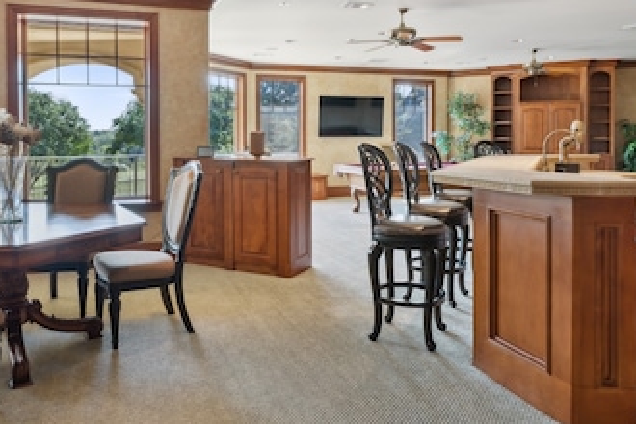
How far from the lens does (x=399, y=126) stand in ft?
37.6

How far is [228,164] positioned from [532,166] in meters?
2.50

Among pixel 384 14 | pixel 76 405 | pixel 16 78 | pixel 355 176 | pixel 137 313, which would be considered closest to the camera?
pixel 76 405

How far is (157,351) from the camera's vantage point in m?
3.06

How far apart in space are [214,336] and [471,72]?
9559 millimetres

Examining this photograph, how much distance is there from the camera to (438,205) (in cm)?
384

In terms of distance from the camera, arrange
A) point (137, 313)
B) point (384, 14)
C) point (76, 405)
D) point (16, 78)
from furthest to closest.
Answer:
point (384, 14), point (16, 78), point (137, 313), point (76, 405)

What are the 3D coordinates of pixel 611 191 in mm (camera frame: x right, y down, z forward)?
(1112, -90, 2134)

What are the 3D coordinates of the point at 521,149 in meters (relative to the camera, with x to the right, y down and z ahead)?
(4.01, -1.30, 10.90)

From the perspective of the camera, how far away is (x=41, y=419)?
92.6 inches

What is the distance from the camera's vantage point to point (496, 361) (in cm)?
279

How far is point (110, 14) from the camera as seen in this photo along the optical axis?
4839mm

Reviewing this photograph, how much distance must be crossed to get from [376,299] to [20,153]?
88.0 inches

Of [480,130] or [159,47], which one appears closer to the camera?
[159,47]

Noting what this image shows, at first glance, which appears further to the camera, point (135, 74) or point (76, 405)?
point (135, 74)

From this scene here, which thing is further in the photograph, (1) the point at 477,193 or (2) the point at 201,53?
(2) the point at 201,53

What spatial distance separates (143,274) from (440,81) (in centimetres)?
973

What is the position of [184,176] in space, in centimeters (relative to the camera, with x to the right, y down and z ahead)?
(-83, -23, 327)

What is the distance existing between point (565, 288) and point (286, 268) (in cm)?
268

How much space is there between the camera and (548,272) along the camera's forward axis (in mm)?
2390

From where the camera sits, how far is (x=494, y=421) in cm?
244

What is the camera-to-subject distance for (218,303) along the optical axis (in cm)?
394

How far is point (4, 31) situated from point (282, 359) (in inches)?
151
